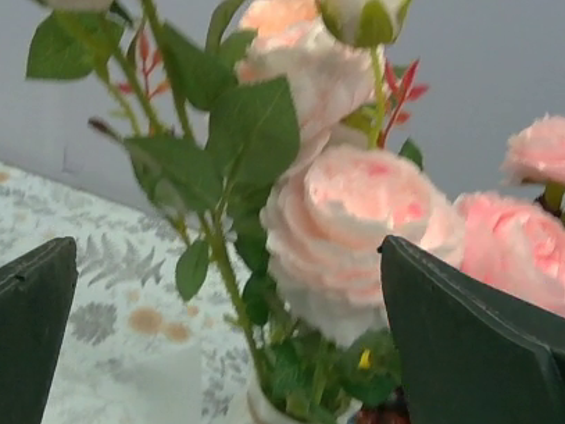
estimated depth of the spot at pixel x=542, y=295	21.0 cm
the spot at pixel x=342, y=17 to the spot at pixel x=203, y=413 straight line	48.4 cm
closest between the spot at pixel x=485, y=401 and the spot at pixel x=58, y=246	The spot at pixel x=485, y=401
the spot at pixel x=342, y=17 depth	17.8 cm
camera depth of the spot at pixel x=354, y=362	27.8 cm
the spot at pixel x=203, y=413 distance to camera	56.6 cm
